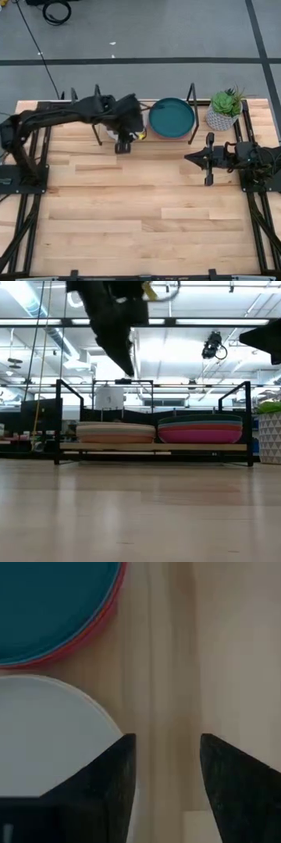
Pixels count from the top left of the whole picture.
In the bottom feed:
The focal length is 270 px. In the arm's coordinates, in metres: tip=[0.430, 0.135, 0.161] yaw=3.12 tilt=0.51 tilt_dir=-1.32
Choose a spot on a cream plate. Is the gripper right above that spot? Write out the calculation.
Cream plate: pixel (5, 744)
Going straight down, the gripper lands at: (183, 742)
Gap right in the picture ≈ -0.152 m
Gap up in the picture ≈ -0.001 m
Picture right, in the arm's axes = (cos(yaw), sin(yaw)) = (cos(3.12), sin(3.12)) = (-1.000, 0.022)
Picture up, in the arm's axes = (-sin(yaw), cos(yaw)) = (-0.022, -1.000)
Move = gap right · picture right + gap up · picture up = -0.152 · (-1.000, 0.022) + (-0.001) · (-0.022, -1.000) = (0.152, -0.002) m
New position = tip + move = (0.430, 0.135) + (0.152, -0.002) = (0.582, 0.133) m
Length of the move = √(0.152² + (-0.002)²) = 0.152 m
Lined up (within 0.02 m)? 0.152 ≥ 0.02, so no
